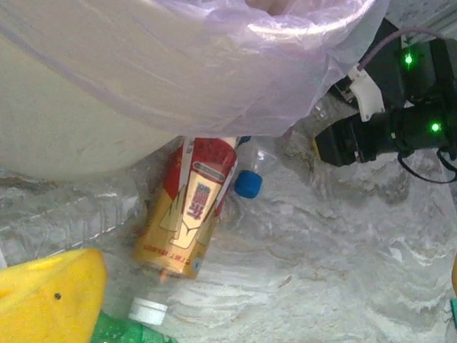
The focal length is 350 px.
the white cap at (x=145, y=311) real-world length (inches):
1.2
